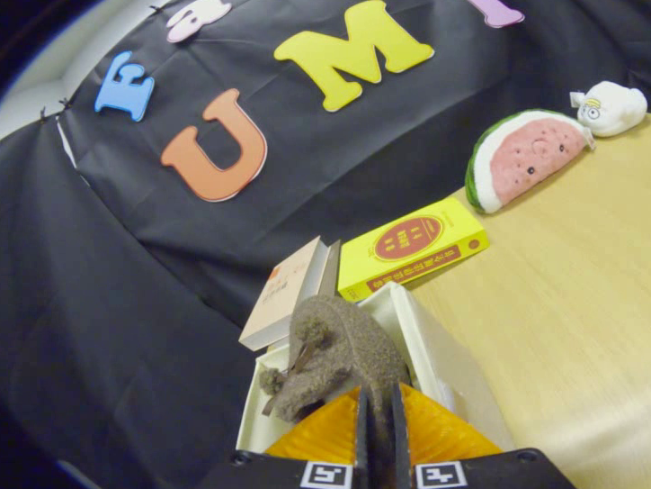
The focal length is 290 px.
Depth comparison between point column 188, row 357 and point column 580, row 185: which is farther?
point column 188, row 357
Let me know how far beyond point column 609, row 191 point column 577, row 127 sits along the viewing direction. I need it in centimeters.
5.5
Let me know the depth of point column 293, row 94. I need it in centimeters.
70.2
